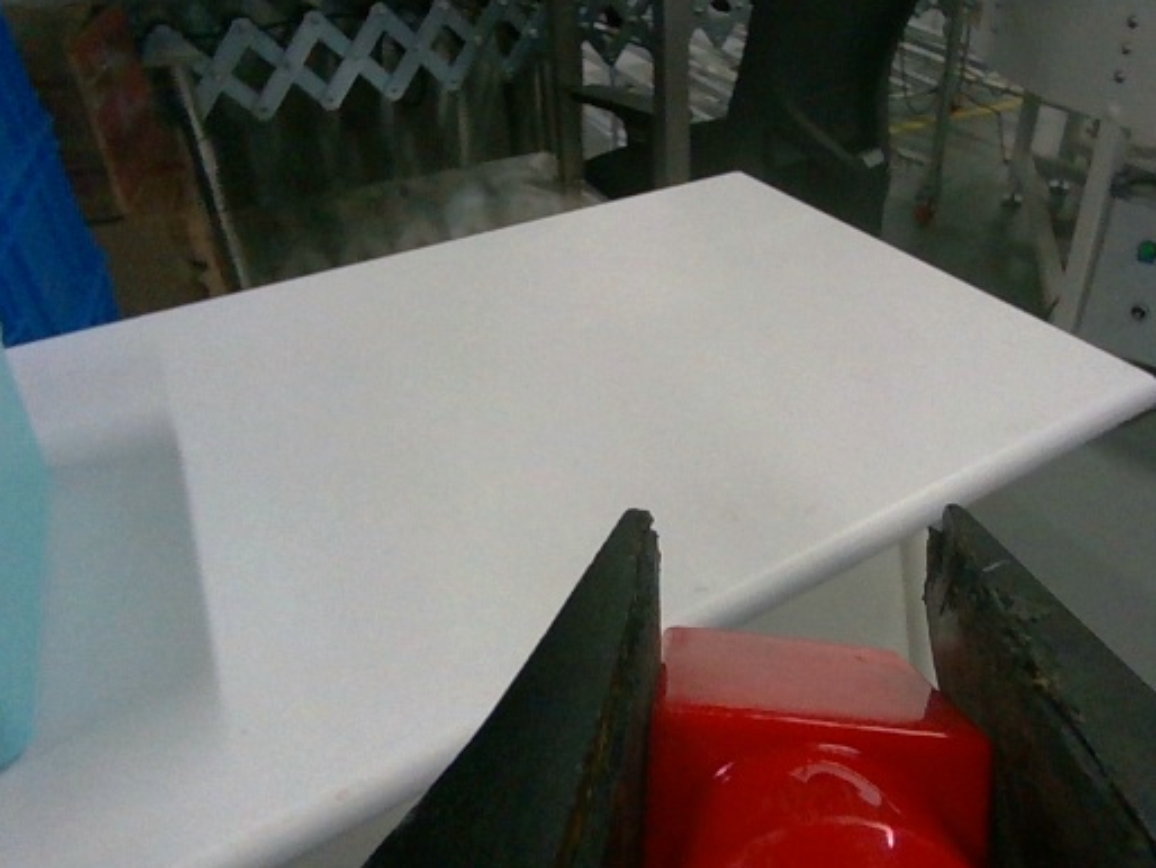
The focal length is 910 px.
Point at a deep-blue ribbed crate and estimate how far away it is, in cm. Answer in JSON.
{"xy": [7, 115], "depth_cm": 80.2}
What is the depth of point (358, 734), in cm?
37.6
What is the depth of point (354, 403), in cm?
58.5
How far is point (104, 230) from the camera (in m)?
1.051
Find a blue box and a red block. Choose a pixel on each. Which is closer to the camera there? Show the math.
Blue box: pixel (7, 700), depth: about 35.6 cm
Red block: pixel (808, 761), depth: about 7.6 cm
Compare the depths: 7.6 < 35.6
Closer: red block
